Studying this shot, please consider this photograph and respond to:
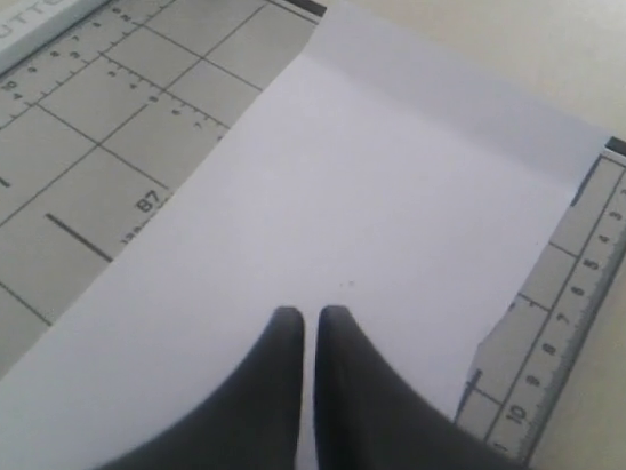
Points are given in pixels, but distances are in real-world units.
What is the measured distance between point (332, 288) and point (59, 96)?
11.6cm

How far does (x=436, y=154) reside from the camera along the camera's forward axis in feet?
0.57

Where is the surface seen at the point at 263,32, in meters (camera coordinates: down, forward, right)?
(-0.075, 0.204, -0.019)

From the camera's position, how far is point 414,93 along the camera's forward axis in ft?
0.61

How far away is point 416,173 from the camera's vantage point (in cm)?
17.1

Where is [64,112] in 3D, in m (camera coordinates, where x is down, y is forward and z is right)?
(-0.041, 0.183, -0.083)

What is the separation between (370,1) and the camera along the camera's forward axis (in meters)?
0.27

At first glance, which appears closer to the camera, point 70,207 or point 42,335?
point 42,335

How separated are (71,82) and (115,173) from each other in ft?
0.15

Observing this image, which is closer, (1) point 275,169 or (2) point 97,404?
(2) point 97,404

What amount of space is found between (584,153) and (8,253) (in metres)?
0.17

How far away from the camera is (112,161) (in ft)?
0.57

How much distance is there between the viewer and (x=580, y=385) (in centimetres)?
17.5

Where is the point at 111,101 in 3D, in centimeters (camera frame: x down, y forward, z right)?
(-4.5, 18.6, -6.8)

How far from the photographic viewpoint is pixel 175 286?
5.93 inches

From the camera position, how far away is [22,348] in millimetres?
142

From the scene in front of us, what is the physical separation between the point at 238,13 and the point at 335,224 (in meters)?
0.10

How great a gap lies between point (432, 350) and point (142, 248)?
84 millimetres

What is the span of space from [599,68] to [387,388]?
0.22 metres

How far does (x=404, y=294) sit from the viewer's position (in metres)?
0.15
